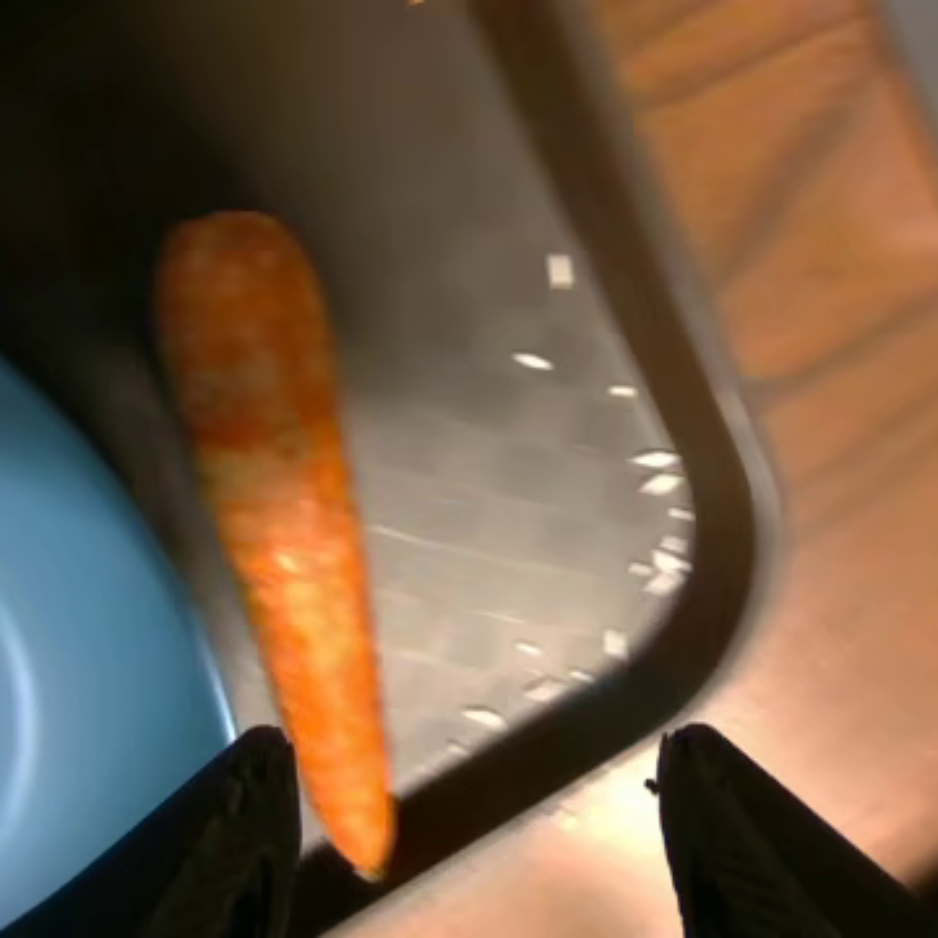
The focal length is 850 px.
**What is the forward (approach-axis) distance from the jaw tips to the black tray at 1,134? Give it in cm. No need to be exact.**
8 cm.

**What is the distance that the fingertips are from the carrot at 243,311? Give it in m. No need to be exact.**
0.07 m.

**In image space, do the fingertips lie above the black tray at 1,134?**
No.

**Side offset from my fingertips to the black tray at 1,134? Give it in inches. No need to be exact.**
3 in to the left.

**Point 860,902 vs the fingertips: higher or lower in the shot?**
Lower.

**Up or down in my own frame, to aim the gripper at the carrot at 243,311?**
Up.

